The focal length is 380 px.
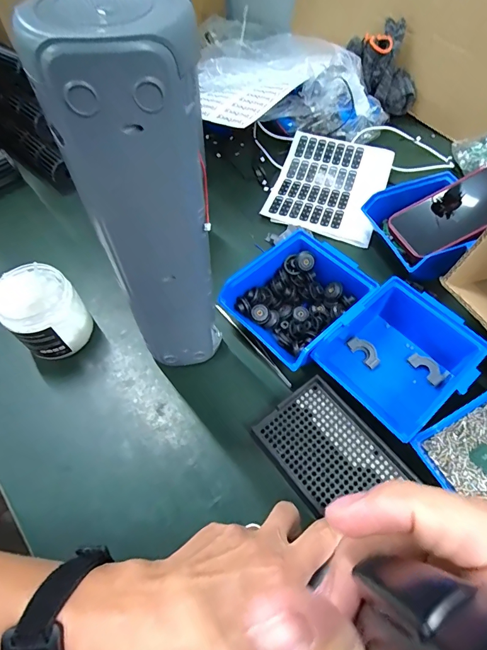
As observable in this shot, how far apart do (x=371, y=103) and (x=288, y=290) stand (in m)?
0.386

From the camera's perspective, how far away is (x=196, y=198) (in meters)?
0.256

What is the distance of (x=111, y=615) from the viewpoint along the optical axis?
8.50 inches

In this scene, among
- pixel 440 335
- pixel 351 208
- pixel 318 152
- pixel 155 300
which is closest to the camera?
pixel 155 300

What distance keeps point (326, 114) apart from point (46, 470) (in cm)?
62.9

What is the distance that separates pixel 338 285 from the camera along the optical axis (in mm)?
426

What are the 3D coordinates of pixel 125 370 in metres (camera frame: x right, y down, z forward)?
(-0.130, 0.050, 0.419)

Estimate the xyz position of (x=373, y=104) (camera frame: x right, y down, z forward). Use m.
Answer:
(0.211, -0.359, 0.604)

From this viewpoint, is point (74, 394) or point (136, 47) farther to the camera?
point (74, 394)

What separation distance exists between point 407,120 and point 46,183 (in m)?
0.610

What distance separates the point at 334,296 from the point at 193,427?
211 millimetres

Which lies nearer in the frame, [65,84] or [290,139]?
[65,84]

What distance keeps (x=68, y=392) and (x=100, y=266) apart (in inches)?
6.43

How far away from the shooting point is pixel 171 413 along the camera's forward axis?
39.6 centimetres

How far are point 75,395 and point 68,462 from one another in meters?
0.068

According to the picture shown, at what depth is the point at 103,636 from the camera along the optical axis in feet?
0.683

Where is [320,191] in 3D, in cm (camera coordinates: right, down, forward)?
(11.7, -20.2, 56.6)

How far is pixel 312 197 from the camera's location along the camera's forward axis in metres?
0.562

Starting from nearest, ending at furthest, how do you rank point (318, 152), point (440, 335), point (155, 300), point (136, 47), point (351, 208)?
point (136, 47)
point (155, 300)
point (440, 335)
point (351, 208)
point (318, 152)

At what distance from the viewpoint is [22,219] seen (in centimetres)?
54.1

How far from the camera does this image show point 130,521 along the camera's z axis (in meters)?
0.346

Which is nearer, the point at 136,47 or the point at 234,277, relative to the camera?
the point at 136,47

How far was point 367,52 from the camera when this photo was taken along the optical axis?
0.597 m
